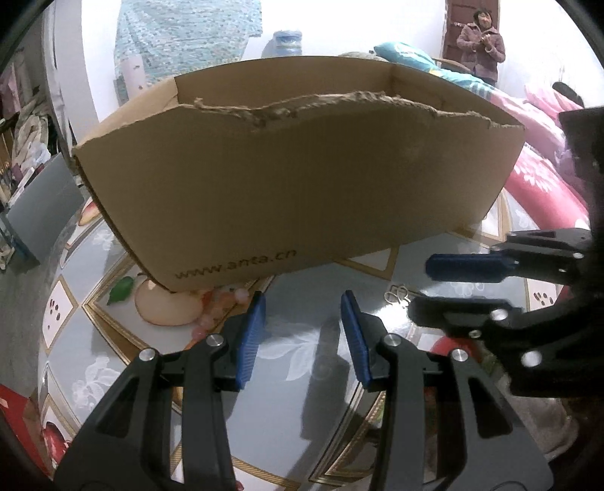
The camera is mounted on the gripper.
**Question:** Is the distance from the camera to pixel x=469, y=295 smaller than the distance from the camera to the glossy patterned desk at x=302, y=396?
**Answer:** no

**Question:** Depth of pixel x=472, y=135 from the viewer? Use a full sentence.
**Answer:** The distance between the lens and pixel x=472, y=135 is 9.8 centimetres.

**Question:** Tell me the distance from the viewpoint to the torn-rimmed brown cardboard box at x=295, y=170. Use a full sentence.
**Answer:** The camera is separated from the torn-rimmed brown cardboard box at x=295, y=170 by 9.2 centimetres.

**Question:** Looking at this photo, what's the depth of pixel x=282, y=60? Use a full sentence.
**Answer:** Measured from the camera, pixel x=282, y=60 is 21.4 centimetres away.

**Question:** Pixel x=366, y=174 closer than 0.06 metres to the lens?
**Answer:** no

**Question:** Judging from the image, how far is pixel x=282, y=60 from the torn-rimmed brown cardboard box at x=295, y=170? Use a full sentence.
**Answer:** The distance of pixel x=282, y=60 from the torn-rimmed brown cardboard box at x=295, y=170 is about 22.2 centimetres.

